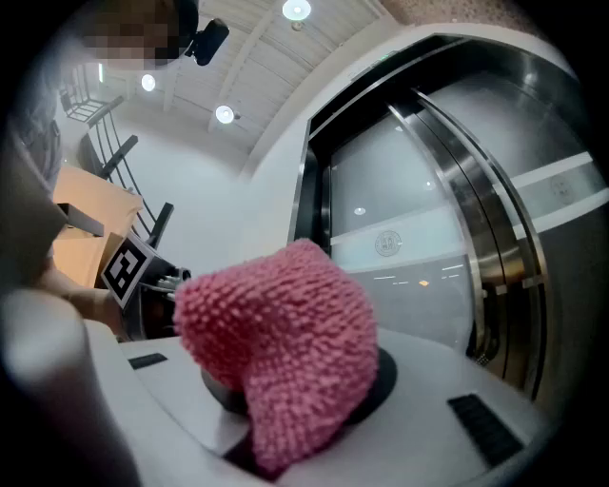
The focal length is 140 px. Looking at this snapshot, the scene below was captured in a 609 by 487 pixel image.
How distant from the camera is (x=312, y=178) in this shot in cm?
115.4

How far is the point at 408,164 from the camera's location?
633mm

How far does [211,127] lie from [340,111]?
16.364 ft

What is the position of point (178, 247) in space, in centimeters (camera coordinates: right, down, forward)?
(-280.9, 10.8, 259.7)

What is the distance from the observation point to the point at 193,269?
8.881ft

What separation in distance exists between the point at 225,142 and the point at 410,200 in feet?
18.494

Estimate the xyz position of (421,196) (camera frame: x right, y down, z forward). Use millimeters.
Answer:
(552, -220, 549)

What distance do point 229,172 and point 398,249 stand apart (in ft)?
15.658

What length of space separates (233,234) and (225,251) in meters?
0.503

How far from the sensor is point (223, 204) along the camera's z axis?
3504 millimetres

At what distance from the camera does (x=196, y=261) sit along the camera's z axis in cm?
278.5

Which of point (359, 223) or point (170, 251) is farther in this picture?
point (170, 251)

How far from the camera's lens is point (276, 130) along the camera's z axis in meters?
3.404

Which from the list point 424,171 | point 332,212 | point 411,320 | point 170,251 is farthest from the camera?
point 170,251

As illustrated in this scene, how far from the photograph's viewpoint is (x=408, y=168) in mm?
628

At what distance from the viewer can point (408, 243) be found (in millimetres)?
550

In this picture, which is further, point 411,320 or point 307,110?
point 307,110
